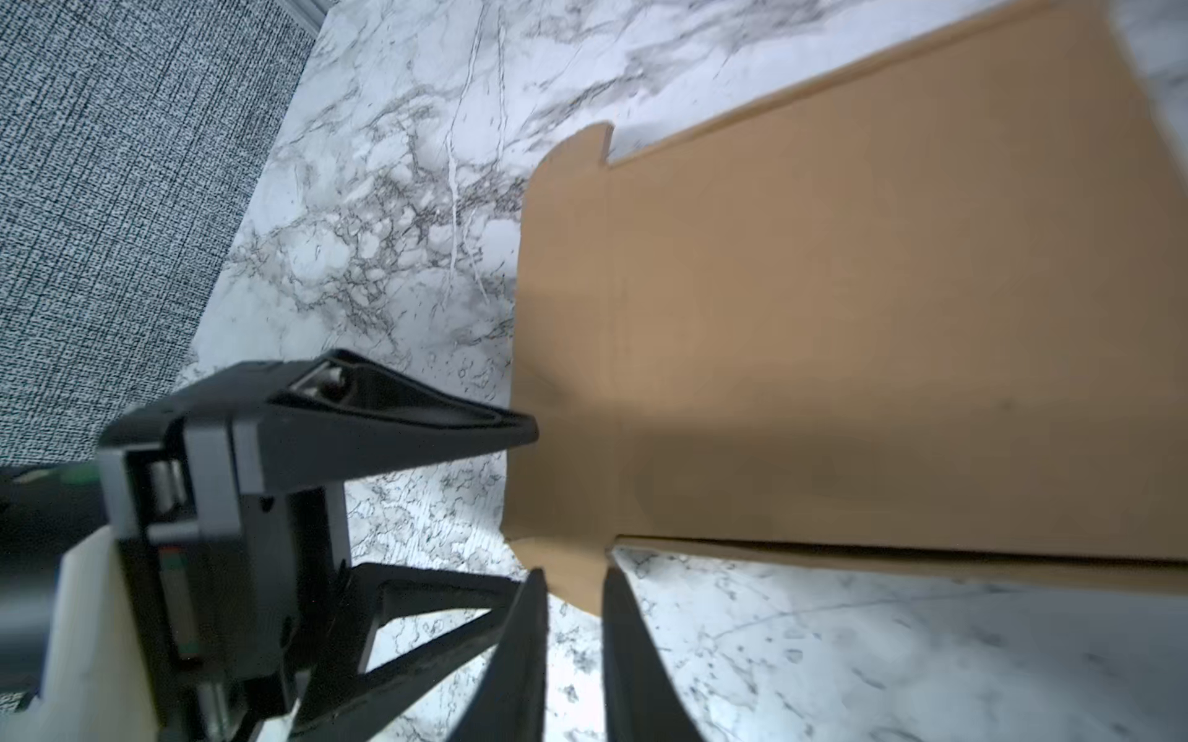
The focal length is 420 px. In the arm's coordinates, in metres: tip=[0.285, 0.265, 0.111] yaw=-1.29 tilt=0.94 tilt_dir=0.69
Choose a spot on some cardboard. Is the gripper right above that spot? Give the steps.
Cardboard: pixel (851, 310)
Going straight down, the gripper lands at: (692, 568)
Gap right in the picture ≈ 0.072 m
Gap up in the picture ≈ 0.081 m
Picture right, in the arm's axes = (cos(yaw), sin(yaw)) = (cos(-1.29), sin(-1.29)) = (0.277, -0.961)
Picture up, in the arm's axes = (-sin(yaw), cos(yaw)) = (0.961, 0.277)
Move = gap right × picture right + gap up × picture up = 0.072 × (0.277, -0.961) + 0.081 × (0.961, 0.277) = (0.098, -0.047) m
Goal = tip + move = (0.285, 0.265) + (0.098, -0.047) = (0.383, 0.218) m
Distance to move = √(0.098² + (-0.047)²) = 0.109 m
Lined up (within 0.02 m)? 0.109 ≥ 0.02, so no
